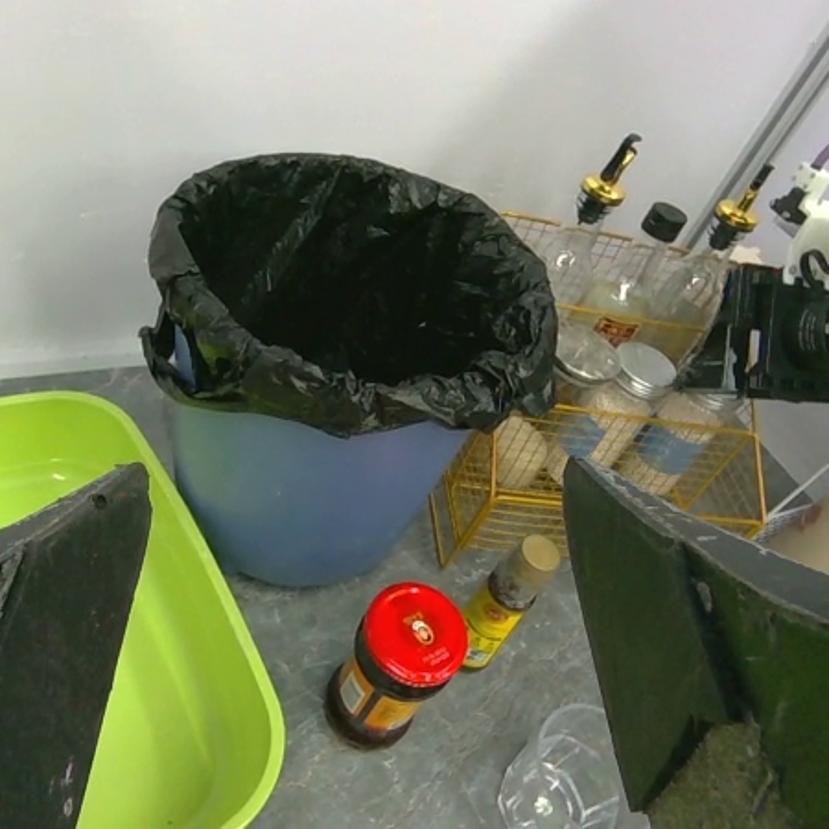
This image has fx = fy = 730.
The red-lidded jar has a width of 6 cm.
